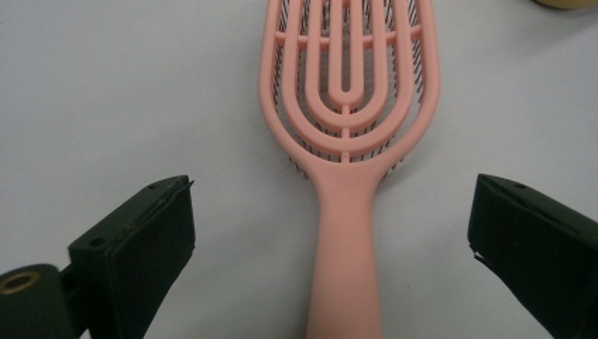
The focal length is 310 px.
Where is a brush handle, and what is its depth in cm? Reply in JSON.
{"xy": [343, 304], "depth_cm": 9.7}
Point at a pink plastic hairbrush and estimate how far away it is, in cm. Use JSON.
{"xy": [350, 81], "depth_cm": 13.0}
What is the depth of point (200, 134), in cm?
15.3
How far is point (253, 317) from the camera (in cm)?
12.4
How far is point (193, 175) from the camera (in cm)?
14.6
